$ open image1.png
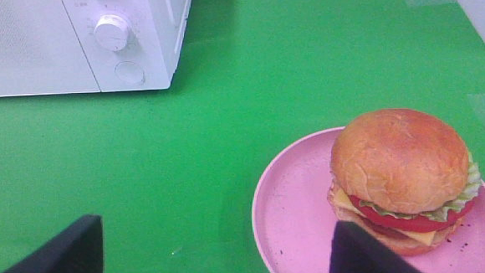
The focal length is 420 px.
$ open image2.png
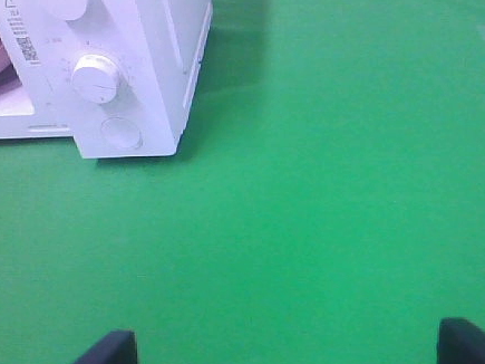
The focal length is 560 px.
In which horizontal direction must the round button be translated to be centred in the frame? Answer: right
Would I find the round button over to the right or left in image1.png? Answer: left
